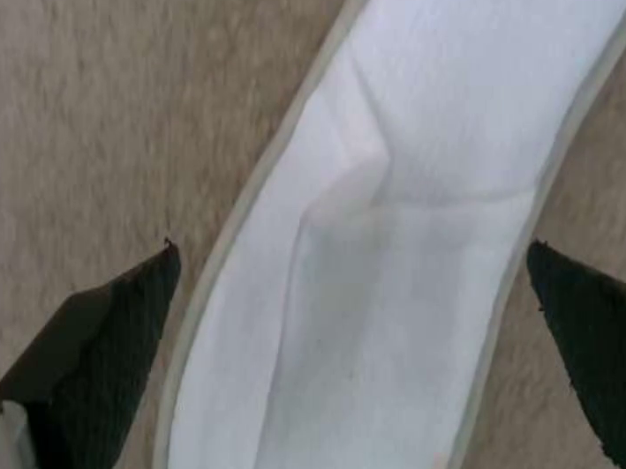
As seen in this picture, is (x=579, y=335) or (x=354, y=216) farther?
(x=354, y=216)

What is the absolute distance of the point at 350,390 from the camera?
16.0 centimetres

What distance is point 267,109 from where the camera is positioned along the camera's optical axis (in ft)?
0.524

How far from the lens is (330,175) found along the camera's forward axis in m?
0.158

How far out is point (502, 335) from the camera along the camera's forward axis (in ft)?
0.506

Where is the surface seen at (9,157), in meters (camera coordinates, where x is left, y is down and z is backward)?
(0.119, -0.023, -0.169)

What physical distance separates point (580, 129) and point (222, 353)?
145 millimetres

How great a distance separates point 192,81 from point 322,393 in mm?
101

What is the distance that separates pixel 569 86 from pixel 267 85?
0.353ft

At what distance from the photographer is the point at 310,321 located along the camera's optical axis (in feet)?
0.525

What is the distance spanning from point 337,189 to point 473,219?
0.050 metres

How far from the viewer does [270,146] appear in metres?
0.160

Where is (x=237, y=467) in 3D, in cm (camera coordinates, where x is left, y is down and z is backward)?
(3.0, 6.9, -16.5)

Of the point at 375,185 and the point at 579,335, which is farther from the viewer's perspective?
the point at 375,185

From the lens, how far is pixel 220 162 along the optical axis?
0.531ft

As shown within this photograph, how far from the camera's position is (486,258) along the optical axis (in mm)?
154

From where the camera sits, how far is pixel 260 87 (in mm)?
160

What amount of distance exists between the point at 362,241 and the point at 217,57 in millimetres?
74

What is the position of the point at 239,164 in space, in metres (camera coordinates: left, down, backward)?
(0.027, -0.020, -0.161)

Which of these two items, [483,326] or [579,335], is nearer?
[579,335]

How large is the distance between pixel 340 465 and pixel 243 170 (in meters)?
0.093
